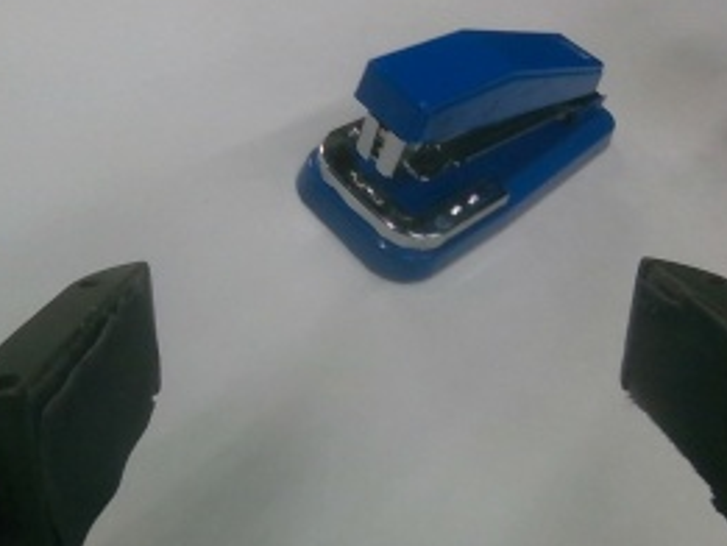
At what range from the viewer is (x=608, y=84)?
0.28m

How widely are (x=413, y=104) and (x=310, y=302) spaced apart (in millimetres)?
63

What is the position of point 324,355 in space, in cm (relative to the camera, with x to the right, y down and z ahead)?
(-1.1, 2.3, 16.8)

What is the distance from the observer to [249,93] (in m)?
0.22

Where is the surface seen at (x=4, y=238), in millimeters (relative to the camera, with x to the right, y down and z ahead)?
(-102, -10, 165)

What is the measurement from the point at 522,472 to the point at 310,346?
0.07 meters

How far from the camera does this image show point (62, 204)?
0.18 metres

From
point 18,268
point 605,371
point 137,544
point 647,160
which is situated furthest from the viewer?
point 647,160

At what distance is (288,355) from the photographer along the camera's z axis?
0.17 metres

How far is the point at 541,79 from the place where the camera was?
0.632ft

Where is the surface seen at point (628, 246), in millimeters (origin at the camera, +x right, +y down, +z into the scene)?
(94, -10, 221)

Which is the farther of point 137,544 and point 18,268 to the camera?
point 18,268

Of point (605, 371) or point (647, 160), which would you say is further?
point (647, 160)

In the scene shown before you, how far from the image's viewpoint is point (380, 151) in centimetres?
17.7

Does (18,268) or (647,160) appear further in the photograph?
(647,160)

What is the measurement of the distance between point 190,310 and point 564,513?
111 mm

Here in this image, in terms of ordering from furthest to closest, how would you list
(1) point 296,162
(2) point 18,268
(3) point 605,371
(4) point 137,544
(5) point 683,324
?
(1) point 296,162
(3) point 605,371
(2) point 18,268
(4) point 137,544
(5) point 683,324

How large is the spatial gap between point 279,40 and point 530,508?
197mm

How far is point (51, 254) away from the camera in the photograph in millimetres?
166

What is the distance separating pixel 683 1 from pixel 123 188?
1.100ft

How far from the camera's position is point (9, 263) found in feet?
0.53

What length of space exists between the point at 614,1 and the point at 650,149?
0.405 ft

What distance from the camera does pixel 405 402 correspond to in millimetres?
165
